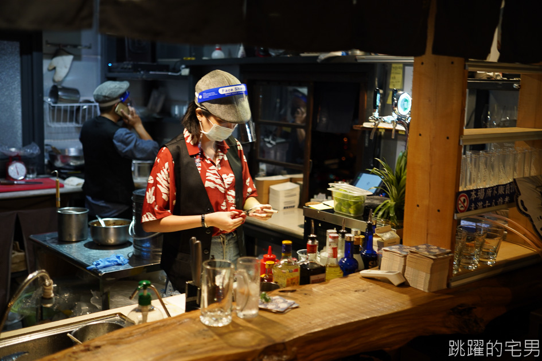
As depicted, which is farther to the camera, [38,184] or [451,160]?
[38,184]

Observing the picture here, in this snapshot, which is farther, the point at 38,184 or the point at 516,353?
the point at 38,184

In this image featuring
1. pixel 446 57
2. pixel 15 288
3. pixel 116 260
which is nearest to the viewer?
pixel 446 57

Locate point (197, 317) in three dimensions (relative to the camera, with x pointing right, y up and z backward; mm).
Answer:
(-255, -476, -1847)

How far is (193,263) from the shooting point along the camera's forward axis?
6.27ft

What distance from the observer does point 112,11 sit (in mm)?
1298

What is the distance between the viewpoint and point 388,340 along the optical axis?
6.54 feet

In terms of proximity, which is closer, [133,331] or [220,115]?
[133,331]

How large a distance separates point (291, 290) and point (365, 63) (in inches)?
92.2

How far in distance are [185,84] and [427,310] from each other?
15.5 ft

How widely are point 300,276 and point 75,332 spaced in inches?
36.0

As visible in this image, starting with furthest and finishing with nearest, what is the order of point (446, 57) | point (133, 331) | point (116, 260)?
1. point (116, 260)
2. point (446, 57)
3. point (133, 331)

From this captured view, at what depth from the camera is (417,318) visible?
2.06 m

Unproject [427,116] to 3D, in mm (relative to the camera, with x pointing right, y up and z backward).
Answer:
(675, 278, -2287)

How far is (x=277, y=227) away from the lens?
4.06 m

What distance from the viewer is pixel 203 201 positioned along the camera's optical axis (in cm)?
261

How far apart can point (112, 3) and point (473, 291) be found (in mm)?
1855

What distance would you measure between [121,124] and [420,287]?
372 cm

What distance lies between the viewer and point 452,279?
2299 millimetres

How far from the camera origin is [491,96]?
3795 millimetres

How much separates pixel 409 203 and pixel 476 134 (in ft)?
1.36

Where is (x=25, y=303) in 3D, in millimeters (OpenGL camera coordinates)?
(-1730, -871, -3740)

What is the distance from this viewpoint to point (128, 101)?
185 inches
